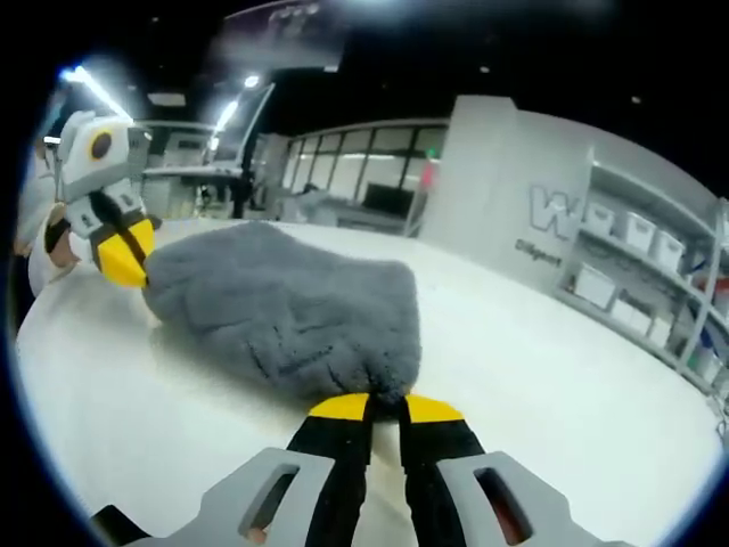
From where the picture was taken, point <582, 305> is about 1.66 m away.
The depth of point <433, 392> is 0.17 m.
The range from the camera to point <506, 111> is 2.12 m.
